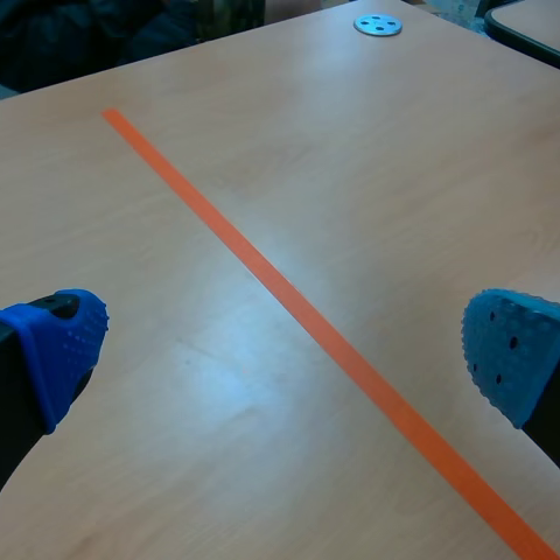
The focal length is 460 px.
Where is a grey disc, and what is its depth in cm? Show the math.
Location: (373, 23)
Endpoints: (354, 25), (401, 25)
Size in the image = 401 − 354 = 47 px
True size ≈ 7.9 cm
Distance = focal length × true size / size in the image = 460 × 7.9 / 47 = 77.3 cm
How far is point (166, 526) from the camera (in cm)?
27.0
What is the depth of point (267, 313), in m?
0.368
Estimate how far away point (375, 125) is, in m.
0.552
